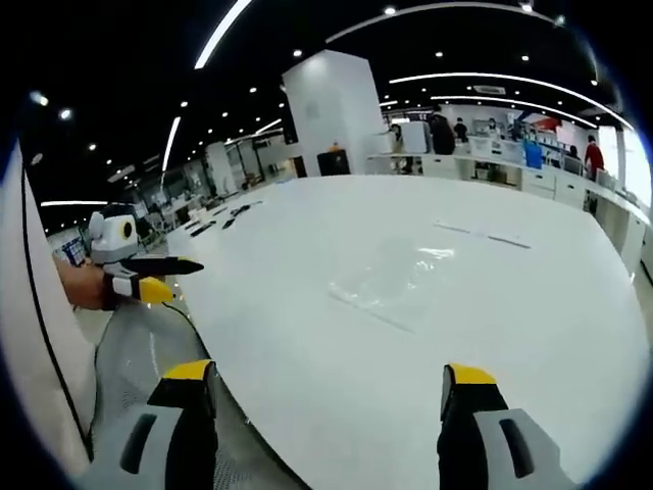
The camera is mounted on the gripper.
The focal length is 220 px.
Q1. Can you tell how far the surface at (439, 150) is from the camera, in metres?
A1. That's 2.086 metres.

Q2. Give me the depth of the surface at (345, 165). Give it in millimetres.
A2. The depth is 2783 millimetres.

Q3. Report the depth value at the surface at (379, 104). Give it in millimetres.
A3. That's 2865 millimetres.

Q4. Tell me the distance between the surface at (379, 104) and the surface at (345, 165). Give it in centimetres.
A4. Roughly 148.7 centimetres.

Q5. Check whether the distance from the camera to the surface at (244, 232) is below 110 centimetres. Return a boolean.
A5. True

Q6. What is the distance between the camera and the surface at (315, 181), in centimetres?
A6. The surface at (315, 181) sits about 142.9 centimetres away.

